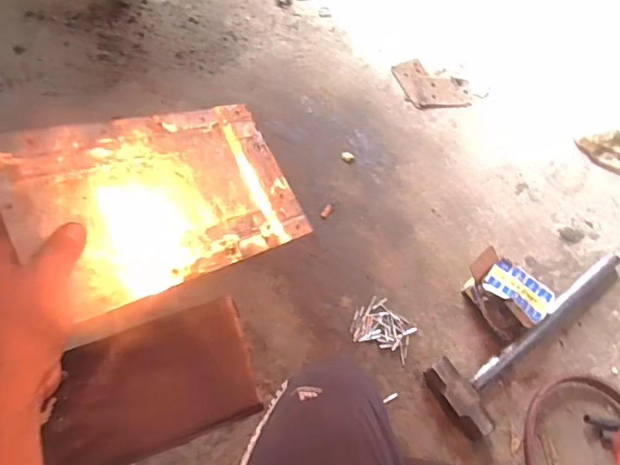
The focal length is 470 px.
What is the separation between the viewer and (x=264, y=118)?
1.098 metres

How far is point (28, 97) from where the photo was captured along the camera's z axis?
3.740 feet

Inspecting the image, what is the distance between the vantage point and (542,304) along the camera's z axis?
33.66 inches

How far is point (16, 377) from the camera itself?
297 millimetres

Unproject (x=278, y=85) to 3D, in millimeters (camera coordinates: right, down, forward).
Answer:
(-75, -354, 1143)

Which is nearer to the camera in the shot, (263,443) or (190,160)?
(190,160)

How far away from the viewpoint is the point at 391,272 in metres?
0.962

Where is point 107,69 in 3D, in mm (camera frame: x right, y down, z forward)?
(-488, -394, 1173)

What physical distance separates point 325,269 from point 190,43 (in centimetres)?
67.4

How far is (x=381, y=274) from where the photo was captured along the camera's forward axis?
96.1 centimetres

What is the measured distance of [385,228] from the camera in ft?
3.277

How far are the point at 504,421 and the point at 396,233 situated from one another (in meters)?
0.412

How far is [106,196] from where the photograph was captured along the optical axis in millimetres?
414

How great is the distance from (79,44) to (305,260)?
0.791 m

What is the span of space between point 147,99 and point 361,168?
521 millimetres

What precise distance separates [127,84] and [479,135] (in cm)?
83.6

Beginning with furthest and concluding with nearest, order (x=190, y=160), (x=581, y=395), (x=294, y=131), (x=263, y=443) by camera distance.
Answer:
1. (x=294, y=131)
2. (x=581, y=395)
3. (x=263, y=443)
4. (x=190, y=160)

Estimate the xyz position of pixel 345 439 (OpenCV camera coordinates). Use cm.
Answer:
(4.1, 23.8, 54.2)

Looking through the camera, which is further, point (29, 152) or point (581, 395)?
point (581, 395)

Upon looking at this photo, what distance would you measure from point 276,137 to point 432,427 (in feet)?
2.218

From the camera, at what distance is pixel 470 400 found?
2.656ft

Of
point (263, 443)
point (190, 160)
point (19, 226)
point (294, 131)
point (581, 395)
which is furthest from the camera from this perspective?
point (294, 131)

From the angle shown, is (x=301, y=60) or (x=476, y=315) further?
(x=301, y=60)
